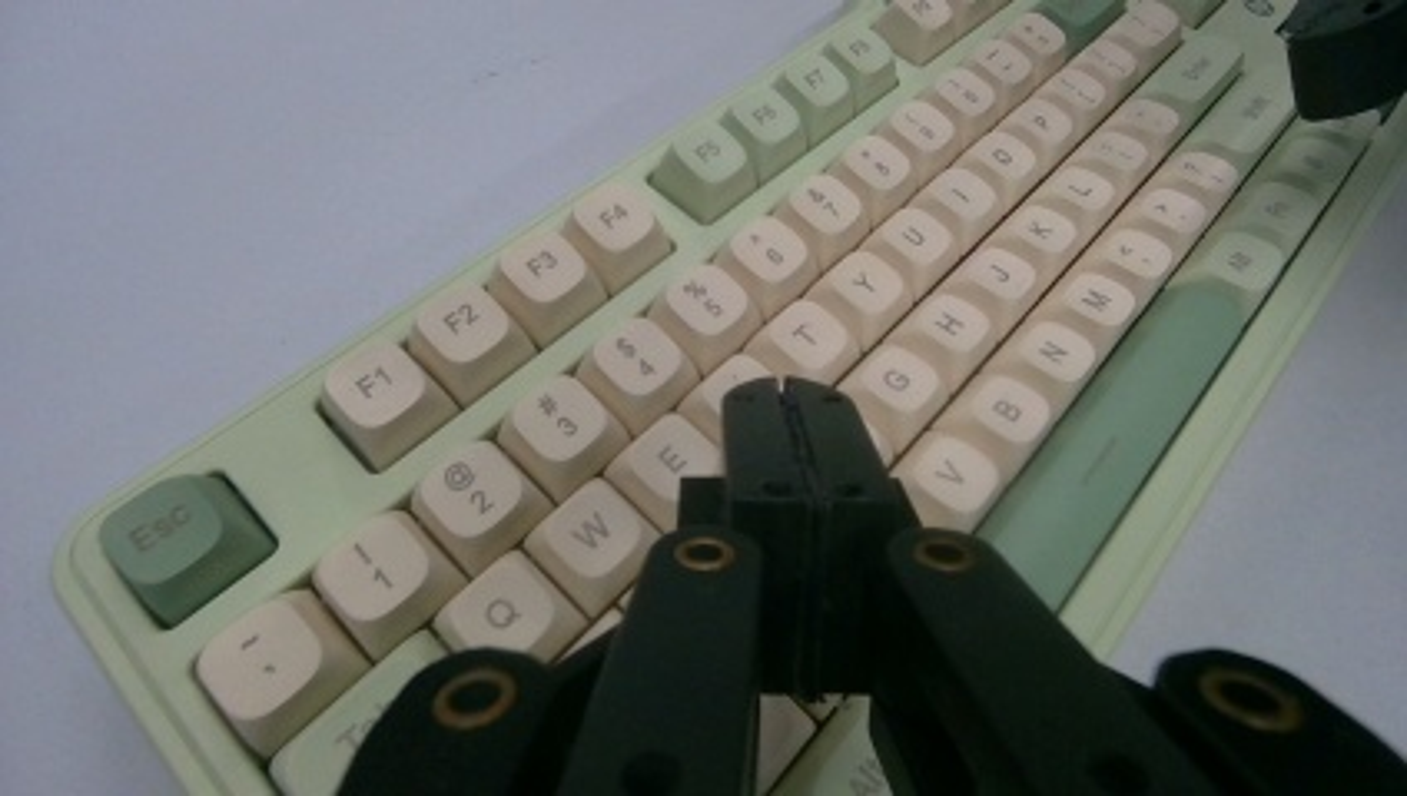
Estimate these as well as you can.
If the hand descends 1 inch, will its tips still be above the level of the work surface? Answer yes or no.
Yes.
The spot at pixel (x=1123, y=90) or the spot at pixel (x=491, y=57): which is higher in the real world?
spot at pixel (x=1123, y=90)
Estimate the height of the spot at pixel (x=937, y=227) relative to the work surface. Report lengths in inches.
1.2
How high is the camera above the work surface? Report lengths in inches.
5.7
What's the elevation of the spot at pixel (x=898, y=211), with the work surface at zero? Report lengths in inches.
1.2
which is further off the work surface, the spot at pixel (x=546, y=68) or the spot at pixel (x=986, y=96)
spot at pixel (x=986, y=96)
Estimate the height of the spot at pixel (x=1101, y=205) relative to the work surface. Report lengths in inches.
1.1
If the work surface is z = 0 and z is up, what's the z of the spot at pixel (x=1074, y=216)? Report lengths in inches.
1.1
